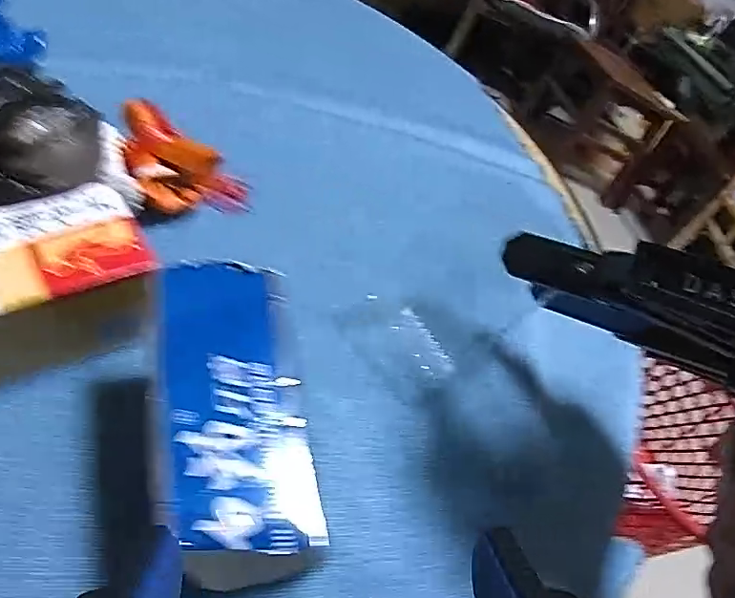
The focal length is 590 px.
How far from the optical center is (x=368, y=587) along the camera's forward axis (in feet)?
0.631

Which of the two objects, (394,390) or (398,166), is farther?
(398,166)

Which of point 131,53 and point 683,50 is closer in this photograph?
point 131,53

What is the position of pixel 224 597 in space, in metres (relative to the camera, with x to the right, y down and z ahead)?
(-0.046, 0.097, 0.170)

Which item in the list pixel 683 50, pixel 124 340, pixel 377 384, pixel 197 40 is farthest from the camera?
pixel 683 50

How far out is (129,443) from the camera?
0.194m

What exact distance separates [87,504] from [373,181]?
265mm

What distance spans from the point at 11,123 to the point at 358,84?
1.104 ft

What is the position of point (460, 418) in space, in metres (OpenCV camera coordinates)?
(0.043, 0.054, 0.266)

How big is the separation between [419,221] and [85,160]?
0.210 meters

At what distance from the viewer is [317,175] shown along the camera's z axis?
1.151 feet

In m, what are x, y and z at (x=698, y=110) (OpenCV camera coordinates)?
(1.551, -0.932, 2.357)

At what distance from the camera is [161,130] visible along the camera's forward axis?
0.952 ft

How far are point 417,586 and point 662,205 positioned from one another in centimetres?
246.4

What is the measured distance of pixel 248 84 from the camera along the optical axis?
0.401 m

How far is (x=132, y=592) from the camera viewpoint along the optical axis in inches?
3.30

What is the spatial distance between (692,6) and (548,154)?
4.363ft

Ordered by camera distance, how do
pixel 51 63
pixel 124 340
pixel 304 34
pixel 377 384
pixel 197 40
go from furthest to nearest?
pixel 304 34, pixel 197 40, pixel 51 63, pixel 377 384, pixel 124 340

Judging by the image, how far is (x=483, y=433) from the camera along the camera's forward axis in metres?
0.266

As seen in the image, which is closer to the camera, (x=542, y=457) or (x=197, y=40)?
(x=542, y=457)

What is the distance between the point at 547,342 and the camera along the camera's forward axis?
334 millimetres

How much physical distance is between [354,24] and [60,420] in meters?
0.534

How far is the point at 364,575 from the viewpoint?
0.640 feet
